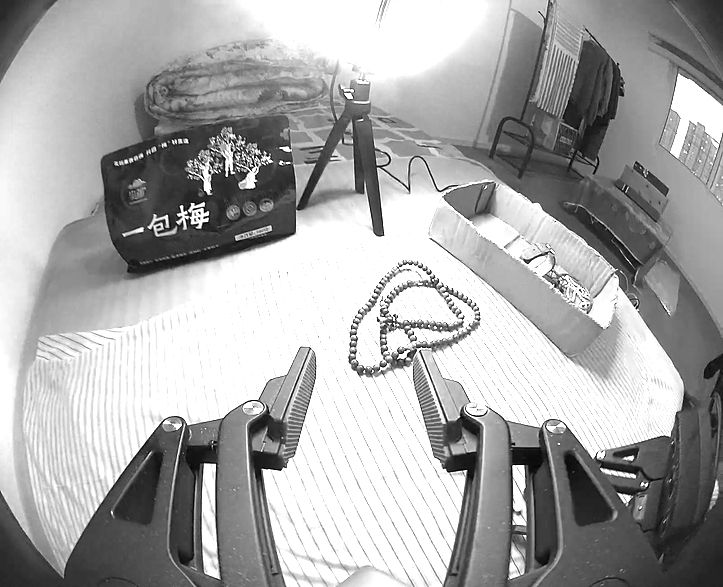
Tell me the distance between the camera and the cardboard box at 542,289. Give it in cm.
The camera is 24.7 centimetres from the cardboard box at 542,289.
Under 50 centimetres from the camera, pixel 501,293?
yes
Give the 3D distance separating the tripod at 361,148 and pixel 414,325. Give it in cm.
22.0 centimetres or so.
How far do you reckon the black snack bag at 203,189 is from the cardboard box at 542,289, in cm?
Approximately 37.7 centimetres.
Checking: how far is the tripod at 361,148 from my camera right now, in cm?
The camera is 31.6 centimetres from the tripod at 361,148.
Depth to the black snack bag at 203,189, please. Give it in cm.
25.7 centimetres from the camera.
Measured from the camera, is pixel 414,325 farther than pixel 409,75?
no
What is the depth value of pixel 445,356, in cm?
24.4 centimetres from the camera.
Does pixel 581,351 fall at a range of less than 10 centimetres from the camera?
no
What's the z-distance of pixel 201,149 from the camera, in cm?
It's roughly 24.0 centimetres from the lens.
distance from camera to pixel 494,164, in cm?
Depth: 168.9 centimetres.
